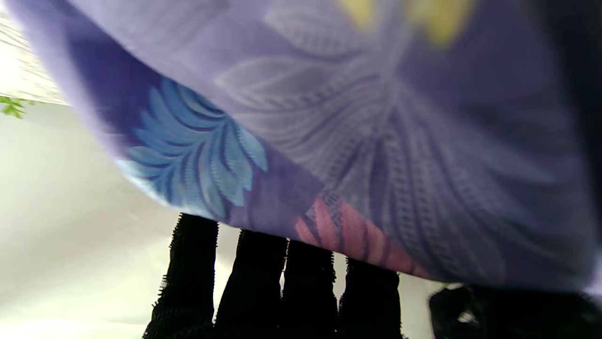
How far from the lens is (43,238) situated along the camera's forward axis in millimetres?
465

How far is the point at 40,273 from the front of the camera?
45.8cm

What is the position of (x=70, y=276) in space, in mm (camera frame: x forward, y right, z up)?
(476, -421, -196)

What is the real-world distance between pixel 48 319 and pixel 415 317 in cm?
93.8

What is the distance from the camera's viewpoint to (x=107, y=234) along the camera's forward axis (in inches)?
19.86

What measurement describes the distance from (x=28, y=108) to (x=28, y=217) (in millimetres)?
197

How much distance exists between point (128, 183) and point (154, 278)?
20.8 cm

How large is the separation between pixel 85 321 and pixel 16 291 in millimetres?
127

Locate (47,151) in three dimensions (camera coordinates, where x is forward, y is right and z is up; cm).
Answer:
(47.5, -46.3, 3.8)

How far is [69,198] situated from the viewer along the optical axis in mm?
487

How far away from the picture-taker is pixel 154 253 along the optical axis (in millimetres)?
541

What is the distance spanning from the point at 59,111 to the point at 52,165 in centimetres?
10.2

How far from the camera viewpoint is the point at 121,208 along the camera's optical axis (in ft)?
1.705

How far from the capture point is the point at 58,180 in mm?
481

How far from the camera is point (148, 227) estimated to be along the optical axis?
53.5 cm

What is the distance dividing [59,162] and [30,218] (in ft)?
0.362

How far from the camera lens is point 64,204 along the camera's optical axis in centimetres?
48.2

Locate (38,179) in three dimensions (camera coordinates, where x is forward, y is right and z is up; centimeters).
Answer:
(46.8, -47.3, -1.3)
